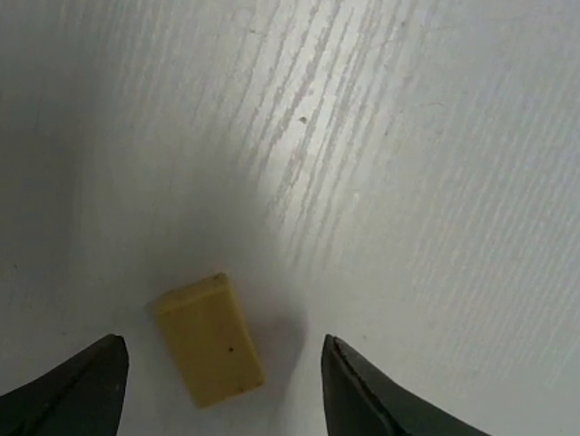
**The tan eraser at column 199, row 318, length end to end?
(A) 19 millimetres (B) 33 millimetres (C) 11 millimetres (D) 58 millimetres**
(B) 33 millimetres

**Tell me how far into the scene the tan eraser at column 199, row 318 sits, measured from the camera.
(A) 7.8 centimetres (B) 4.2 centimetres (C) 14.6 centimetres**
(C) 14.6 centimetres

